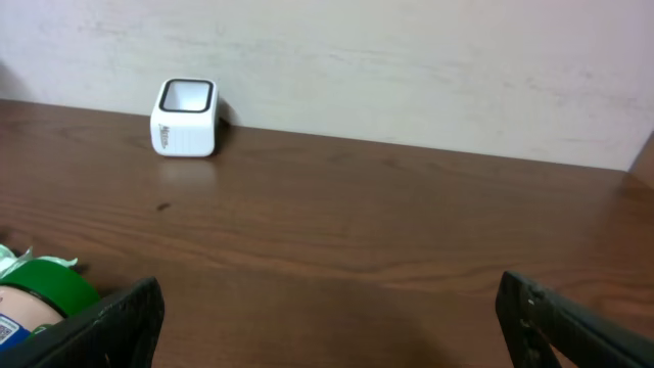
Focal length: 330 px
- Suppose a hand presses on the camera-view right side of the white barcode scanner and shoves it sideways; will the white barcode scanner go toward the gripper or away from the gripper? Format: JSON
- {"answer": "away from the gripper"}
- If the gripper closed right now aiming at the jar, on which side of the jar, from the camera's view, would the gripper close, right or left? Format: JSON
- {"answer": "right"}
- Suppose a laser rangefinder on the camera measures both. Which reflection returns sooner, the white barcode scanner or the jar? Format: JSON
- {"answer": "the jar"}
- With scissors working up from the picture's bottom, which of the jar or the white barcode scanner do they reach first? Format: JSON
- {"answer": "the jar"}
